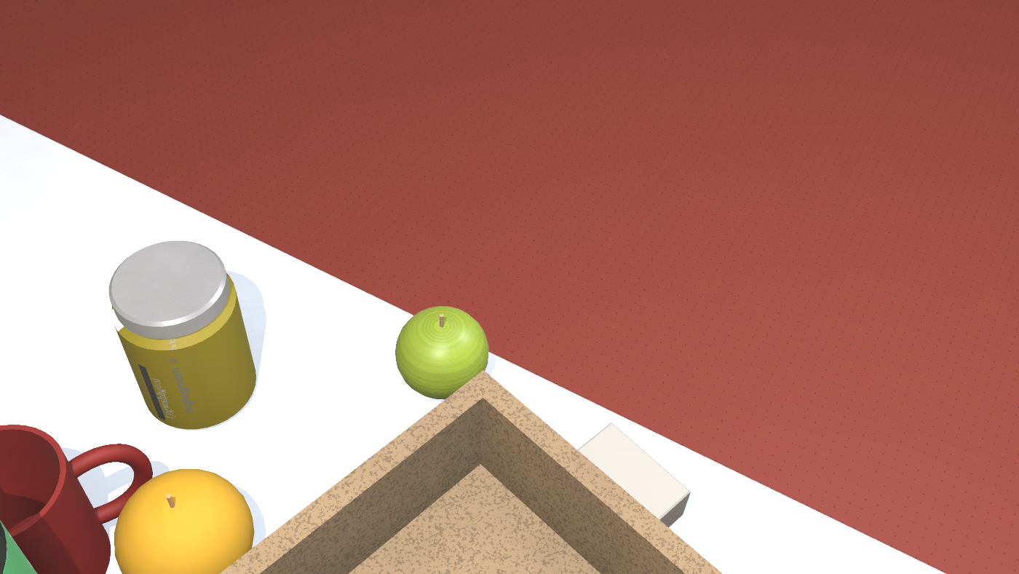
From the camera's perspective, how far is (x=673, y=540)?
530 mm

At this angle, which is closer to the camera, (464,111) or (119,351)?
(119,351)

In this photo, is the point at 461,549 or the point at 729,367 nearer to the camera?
the point at 461,549

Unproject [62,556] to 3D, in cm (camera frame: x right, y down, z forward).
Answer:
(-23.3, 14.0, 53.7)

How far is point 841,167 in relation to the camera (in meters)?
1.732

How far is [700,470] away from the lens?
0.644 metres

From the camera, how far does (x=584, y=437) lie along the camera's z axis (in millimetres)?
657

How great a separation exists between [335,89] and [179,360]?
1.289 meters

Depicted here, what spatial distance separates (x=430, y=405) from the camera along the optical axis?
26.29 inches

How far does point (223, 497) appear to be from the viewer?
1.813 ft

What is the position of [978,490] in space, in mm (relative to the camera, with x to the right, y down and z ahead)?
(608, 264, 1335)

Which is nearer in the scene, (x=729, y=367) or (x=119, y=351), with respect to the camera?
(x=119, y=351)

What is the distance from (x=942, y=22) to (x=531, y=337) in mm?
1149

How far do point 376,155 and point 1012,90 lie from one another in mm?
1166

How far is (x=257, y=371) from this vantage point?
680mm

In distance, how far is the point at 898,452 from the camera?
1.367 metres

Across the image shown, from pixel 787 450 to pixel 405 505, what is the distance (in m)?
0.888

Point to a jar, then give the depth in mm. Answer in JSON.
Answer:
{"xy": [183, 333], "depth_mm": 578}
